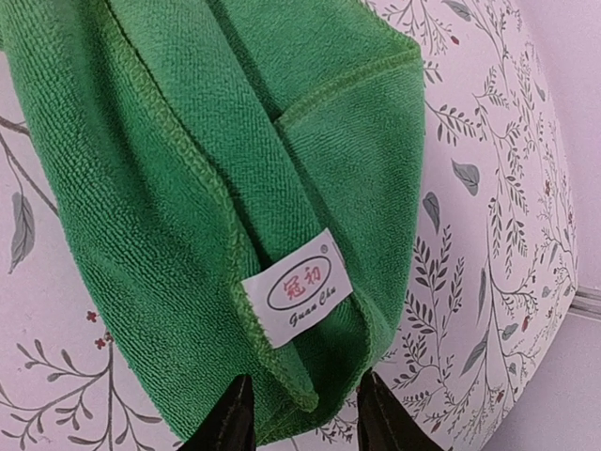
nearer the camera? point (487, 250) or point (89, 355)
point (89, 355)
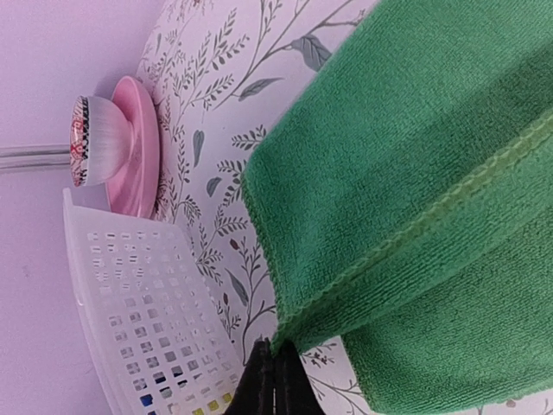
nearer the camera? point (408, 348) or point (285, 24)
point (408, 348)
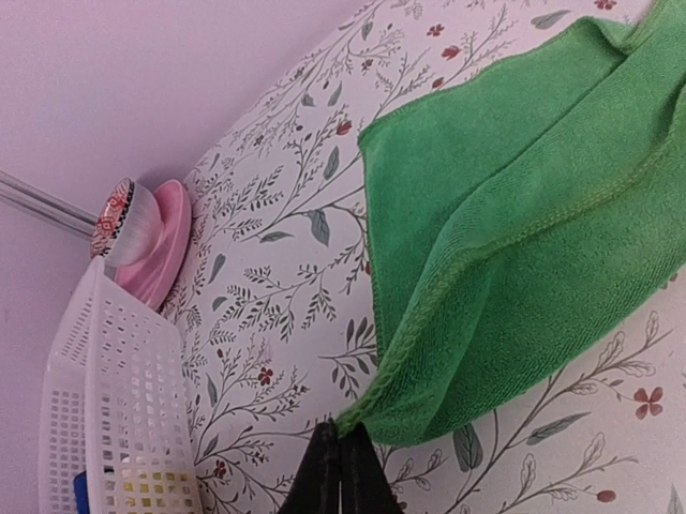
nearer the camera? point (369, 233) or point (118, 88)
point (369, 233)
